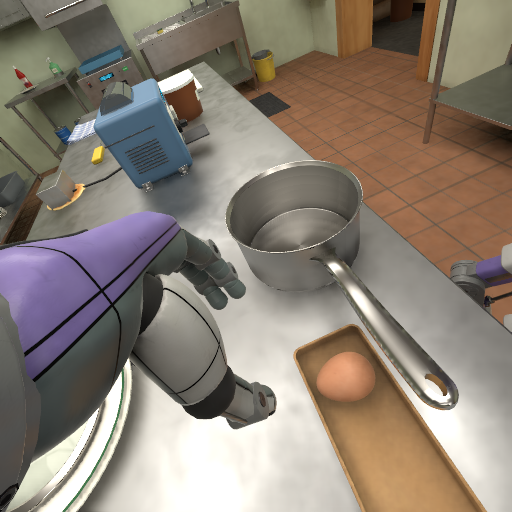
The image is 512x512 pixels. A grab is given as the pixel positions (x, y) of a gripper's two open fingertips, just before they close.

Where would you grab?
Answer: [[325, 301], [357, 273]]

